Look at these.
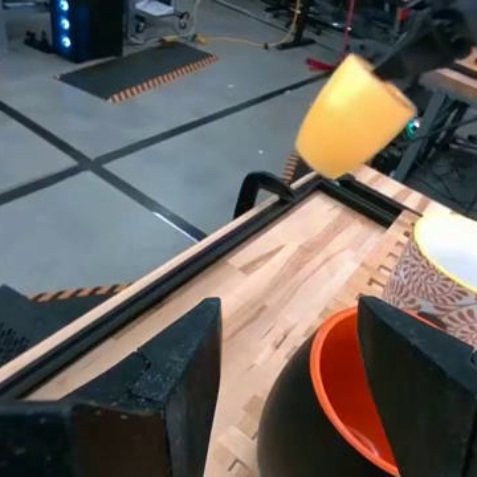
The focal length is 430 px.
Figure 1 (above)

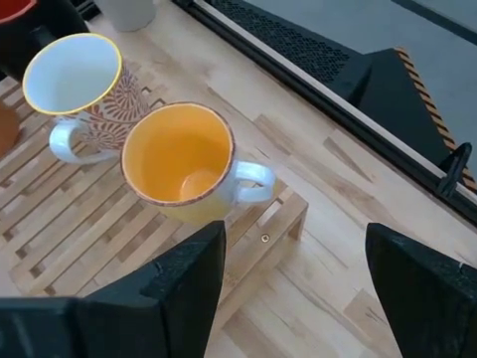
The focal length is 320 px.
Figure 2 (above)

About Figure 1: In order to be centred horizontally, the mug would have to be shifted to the left.
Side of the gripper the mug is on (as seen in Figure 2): left
